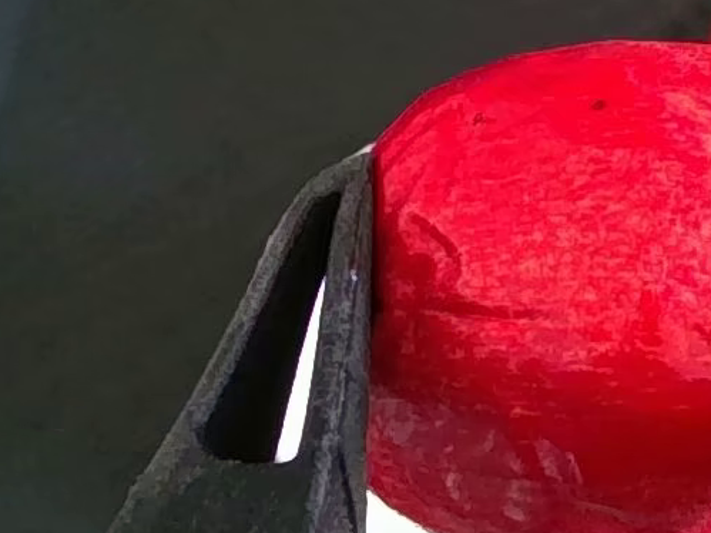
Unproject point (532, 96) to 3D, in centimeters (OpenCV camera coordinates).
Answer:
(2.0, -1.9, 10.2)

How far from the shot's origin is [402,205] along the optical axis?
103 millimetres

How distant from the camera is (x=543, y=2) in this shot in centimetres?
22.7

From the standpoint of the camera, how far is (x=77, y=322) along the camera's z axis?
0.206 metres

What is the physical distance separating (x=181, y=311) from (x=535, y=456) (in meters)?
0.124

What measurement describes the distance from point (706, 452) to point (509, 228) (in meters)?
0.030

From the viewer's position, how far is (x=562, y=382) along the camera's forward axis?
90mm

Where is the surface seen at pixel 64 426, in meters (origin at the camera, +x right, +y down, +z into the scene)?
(-0.057, 0.032, 0.201)

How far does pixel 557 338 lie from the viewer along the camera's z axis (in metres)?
0.090

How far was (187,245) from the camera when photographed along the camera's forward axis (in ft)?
0.688

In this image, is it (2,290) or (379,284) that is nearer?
(379,284)

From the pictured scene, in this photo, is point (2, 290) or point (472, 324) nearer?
point (472, 324)

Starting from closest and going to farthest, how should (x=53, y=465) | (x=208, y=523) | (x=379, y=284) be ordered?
(x=208, y=523)
(x=379, y=284)
(x=53, y=465)

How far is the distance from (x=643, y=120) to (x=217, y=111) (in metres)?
0.139

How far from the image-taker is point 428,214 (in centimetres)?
10.0

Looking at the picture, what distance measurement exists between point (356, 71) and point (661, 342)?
0.147 m

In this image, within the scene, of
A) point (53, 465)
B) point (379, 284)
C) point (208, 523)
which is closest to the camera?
point (208, 523)

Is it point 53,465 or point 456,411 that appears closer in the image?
point 456,411

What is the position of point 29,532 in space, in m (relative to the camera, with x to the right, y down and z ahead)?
(-0.062, 0.051, 0.196)

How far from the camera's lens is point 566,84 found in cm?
10.1

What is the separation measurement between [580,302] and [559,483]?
20 millimetres

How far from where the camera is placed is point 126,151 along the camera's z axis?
0.216 meters
